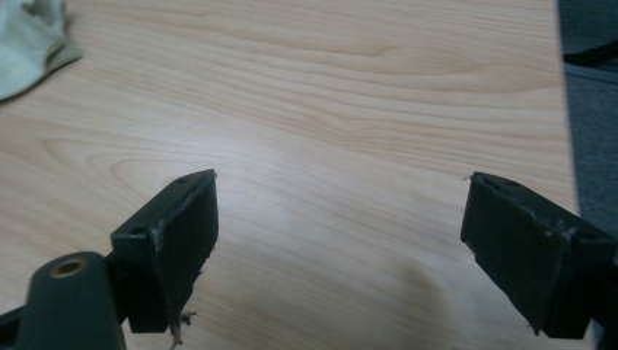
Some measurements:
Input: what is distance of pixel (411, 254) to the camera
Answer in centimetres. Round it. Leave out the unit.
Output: 12
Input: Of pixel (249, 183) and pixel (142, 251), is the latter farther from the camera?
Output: No.
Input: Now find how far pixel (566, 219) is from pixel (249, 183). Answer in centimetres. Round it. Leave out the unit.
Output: 11
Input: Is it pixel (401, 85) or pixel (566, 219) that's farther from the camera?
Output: pixel (401, 85)
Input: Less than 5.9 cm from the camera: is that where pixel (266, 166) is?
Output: No.
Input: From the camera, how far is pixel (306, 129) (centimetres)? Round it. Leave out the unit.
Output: 16
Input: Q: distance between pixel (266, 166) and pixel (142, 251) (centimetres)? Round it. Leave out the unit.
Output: 9
